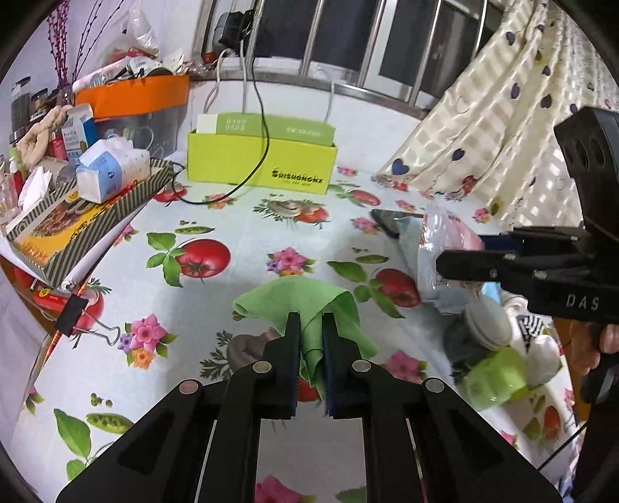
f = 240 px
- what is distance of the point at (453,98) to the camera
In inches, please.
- 16.2 inches
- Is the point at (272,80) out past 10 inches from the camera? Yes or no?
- yes
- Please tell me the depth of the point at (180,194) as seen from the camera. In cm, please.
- 35.4 centimetres
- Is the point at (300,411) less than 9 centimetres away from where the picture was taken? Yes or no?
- no
